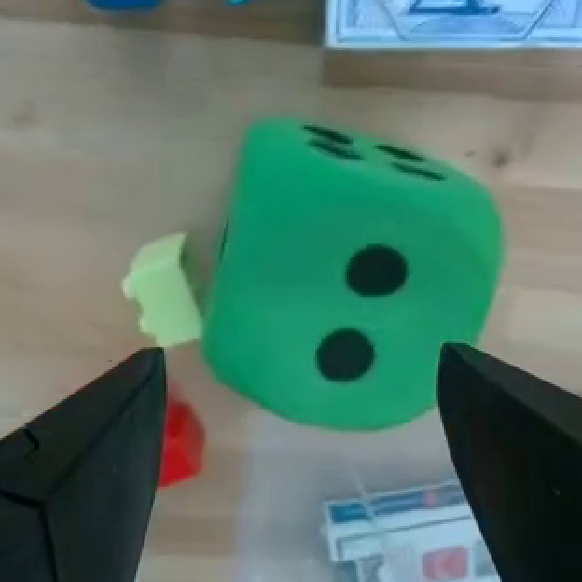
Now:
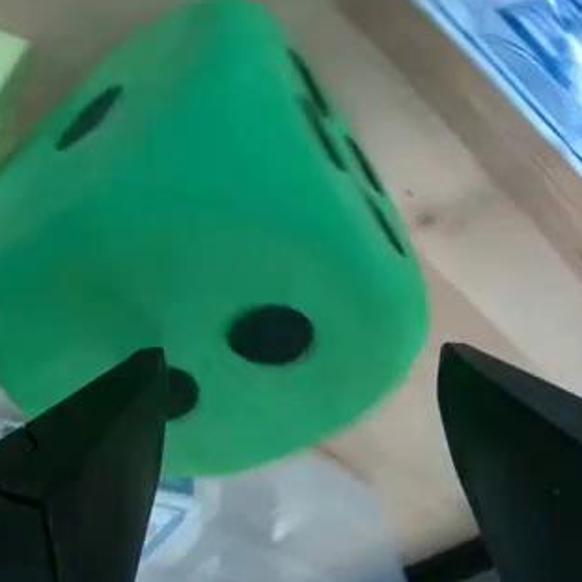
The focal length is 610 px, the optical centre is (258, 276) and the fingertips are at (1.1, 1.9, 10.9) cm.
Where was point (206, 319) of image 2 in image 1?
[332, 285]
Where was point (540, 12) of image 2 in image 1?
out of view
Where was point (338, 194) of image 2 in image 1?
[358, 170]
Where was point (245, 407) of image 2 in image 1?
[404, 331]
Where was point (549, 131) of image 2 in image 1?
[507, 43]
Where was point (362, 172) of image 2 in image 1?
[393, 155]
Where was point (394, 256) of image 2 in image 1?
[431, 182]
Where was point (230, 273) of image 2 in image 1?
[322, 248]
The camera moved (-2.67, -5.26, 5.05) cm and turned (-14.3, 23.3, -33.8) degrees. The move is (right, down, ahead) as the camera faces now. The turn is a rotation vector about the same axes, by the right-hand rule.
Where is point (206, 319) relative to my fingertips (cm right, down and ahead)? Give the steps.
Match in image 1: (332, 285)
Lens distortion: small
Without the rotation = (332, 285) rotated by (14.3, -23.3, 33.8) degrees = (119, 102)
Disparity in y = 102 - 319 = -217 px
Pixels from centre = 102 - 276 = -174 px
Depth = (focal length * move down - pixels from centre * move ahead) / disparity = (610 * (-5.26) - (-174) * 5.05) / (-217) = (-3208.6 - (-878.7)) / (-217) = -2329.9 / (-217) = 10.7 cm
Right of the camera = (x - centre x) * depth / focal length = (206 - 258) * 10.7 / 610 = -0.9 cm
Down from the camera = (y - centre y) * depth / focal length = (319 - 276) * 10.7 / 610 = 0.8 cm
From the fingertips = (right, down, depth) - fingertips = (-0.9, 0.8, 10.7) - (1.1, 1.9, 10.9) = (-2.0, -1.1, -0.2) cm
Would closing now pinch that exact spot? maybe
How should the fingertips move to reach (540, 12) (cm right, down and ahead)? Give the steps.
Match in image 1: out of view, so can't triangulate
Depth ≈ 13.6 cm
Right of the camera ≈ 6.4 cm
Down from the camera ≈ -6.0 cm
From the fingertips = (right, down, depth) - fingertips = (6.4, -6.0, 13.6) - (1.1, 1.9, 10.9) = (5.3, -7.9, 2.7) cm
Would closing now pinch that exact spot? no
